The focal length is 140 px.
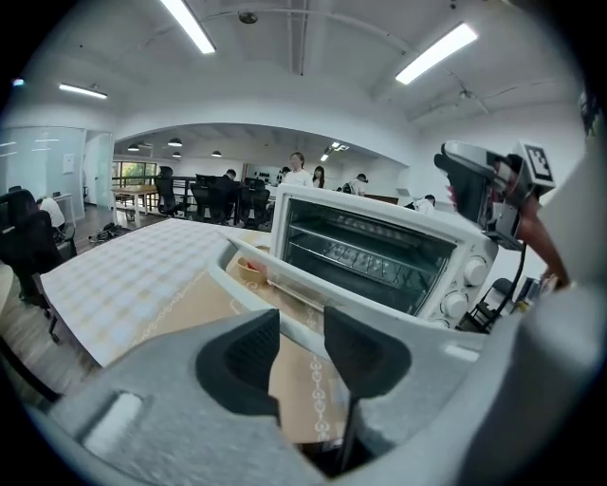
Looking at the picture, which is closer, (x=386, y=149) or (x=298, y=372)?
(x=298, y=372)

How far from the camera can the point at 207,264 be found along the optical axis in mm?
416

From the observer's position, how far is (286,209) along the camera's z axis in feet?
0.96

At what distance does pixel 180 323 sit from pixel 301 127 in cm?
301.1

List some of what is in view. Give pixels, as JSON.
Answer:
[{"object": "wire rack", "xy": [365, 259]}]

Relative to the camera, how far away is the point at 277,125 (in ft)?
7.20

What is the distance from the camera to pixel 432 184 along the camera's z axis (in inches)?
82.81

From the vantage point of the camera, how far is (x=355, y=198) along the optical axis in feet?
0.72

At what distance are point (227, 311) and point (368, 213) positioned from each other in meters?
0.34

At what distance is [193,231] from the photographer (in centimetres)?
62.7

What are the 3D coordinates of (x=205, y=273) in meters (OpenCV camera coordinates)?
(-0.289, 0.102, 0.372)

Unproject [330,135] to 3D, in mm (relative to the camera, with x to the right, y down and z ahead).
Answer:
(520, -1948, 2304)

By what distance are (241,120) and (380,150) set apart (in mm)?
2778

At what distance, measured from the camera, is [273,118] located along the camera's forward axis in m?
2.13

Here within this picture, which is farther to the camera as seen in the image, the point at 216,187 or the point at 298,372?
the point at 216,187

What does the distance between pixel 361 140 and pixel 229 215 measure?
9.400 ft

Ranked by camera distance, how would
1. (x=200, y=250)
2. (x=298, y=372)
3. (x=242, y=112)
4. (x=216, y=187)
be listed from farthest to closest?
(x=242, y=112) > (x=216, y=187) > (x=200, y=250) > (x=298, y=372)

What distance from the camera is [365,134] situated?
7.550ft
